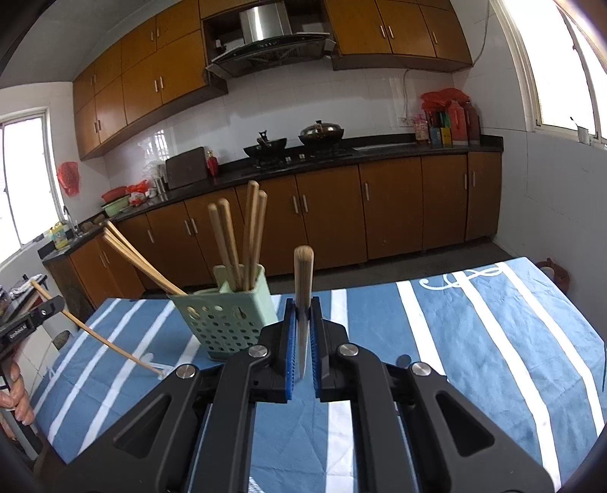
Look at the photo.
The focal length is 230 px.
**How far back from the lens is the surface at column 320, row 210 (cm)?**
142.0

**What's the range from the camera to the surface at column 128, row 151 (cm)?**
175.5

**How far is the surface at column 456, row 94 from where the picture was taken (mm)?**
1290

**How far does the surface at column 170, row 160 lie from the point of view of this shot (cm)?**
175.5

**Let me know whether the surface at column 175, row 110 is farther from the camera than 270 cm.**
No.

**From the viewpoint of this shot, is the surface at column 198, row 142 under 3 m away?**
Yes.

